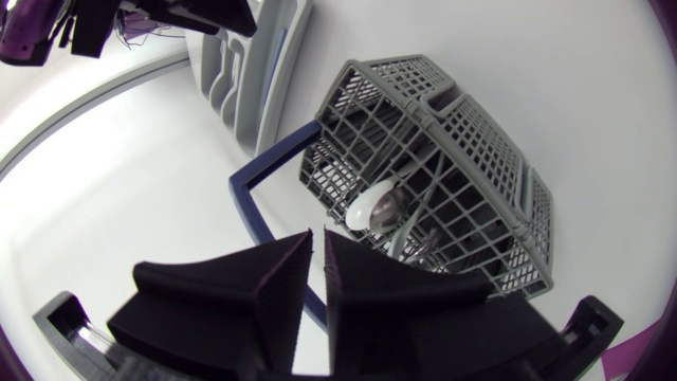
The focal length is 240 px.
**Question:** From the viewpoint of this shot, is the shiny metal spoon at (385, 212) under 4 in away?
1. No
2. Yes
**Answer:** 1

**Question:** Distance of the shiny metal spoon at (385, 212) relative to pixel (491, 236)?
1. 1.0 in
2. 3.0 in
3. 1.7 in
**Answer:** 2

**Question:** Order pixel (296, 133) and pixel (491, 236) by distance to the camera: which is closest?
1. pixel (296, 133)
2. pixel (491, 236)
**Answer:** 2

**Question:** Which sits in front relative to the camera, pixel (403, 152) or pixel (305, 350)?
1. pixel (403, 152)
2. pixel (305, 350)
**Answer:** 1

